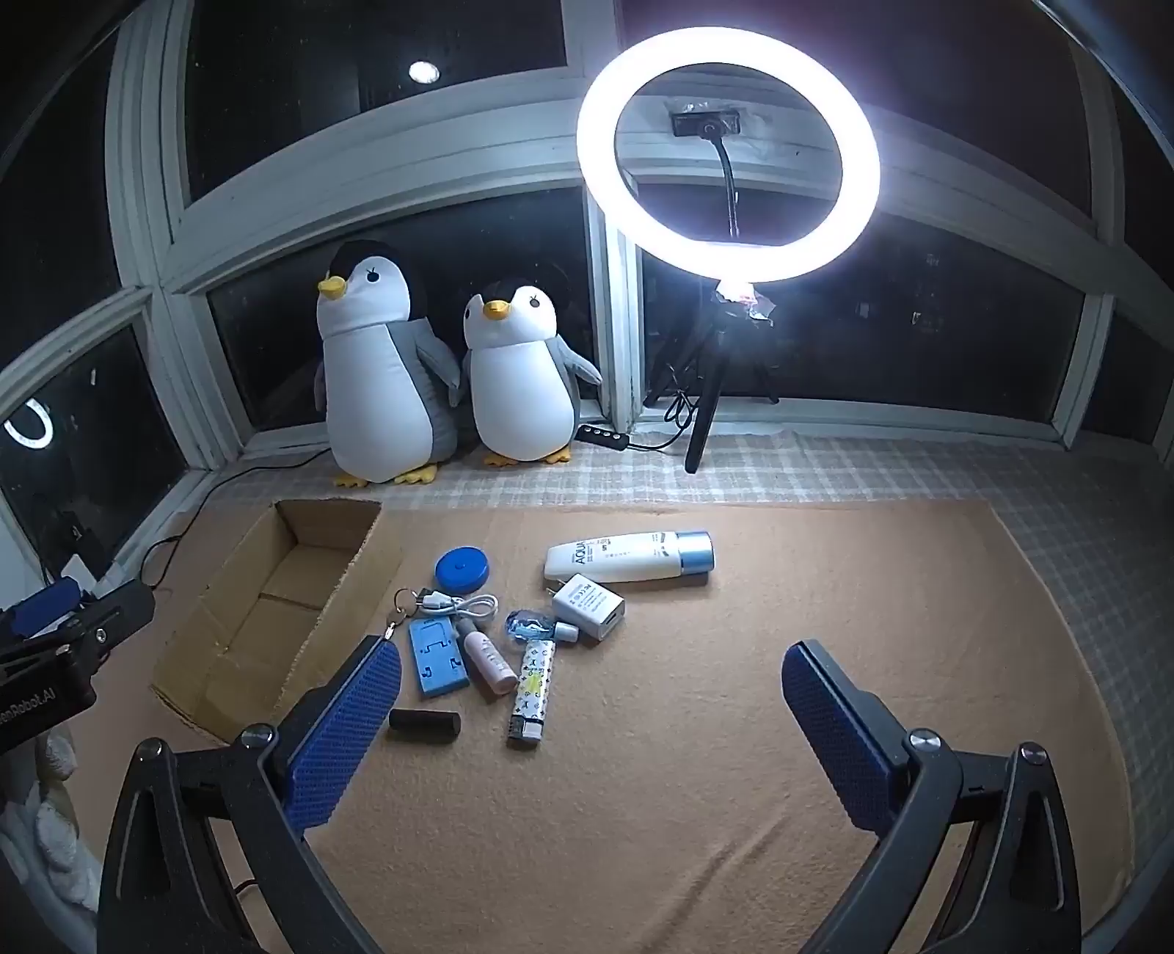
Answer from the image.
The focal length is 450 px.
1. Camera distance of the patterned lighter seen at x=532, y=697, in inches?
11.7 inches, roughly.
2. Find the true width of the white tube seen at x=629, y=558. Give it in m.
Somewhere near 0.040 metres.
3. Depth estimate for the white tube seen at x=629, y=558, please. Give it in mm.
The camera is 374 millimetres from the white tube seen at x=629, y=558.
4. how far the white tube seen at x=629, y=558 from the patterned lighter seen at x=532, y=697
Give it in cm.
Close to 14.0 centimetres.
